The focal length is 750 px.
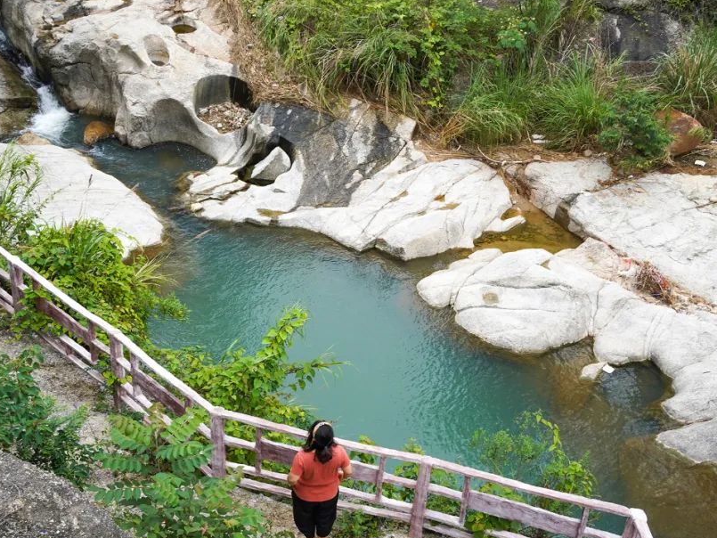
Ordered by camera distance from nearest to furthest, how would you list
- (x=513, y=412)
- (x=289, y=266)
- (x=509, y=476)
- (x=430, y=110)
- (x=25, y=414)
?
(x=25, y=414) < (x=509, y=476) < (x=513, y=412) < (x=289, y=266) < (x=430, y=110)

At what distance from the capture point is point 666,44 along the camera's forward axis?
483 inches

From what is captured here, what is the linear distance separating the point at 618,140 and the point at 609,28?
2.94 metres

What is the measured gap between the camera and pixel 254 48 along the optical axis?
485 inches

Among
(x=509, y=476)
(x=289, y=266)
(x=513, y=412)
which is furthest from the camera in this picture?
(x=289, y=266)

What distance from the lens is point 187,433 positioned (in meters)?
4.16

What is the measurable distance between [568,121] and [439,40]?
2270mm

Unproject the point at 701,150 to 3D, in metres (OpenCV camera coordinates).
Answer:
(4.88, -1.68, 11.01)

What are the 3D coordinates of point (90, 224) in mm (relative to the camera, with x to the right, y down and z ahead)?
(-2676, -449, 7346)

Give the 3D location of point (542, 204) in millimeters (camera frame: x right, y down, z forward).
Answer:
(2575, -904, 10692)

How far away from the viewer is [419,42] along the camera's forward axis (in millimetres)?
11408

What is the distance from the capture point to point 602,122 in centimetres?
1058

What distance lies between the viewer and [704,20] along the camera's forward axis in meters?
12.3

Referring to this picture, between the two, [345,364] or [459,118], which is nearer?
[345,364]

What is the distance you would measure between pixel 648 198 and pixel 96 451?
328 inches

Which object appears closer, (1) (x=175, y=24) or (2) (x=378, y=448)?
(2) (x=378, y=448)

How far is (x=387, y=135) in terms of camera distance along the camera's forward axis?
11315 mm

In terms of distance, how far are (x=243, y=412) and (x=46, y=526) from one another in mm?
2489

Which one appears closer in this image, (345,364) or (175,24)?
(345,364)

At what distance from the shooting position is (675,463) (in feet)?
24.7

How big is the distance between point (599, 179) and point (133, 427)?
8.28 m

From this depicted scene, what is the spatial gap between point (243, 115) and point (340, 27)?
2.07m

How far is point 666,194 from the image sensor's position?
1038 centimetres
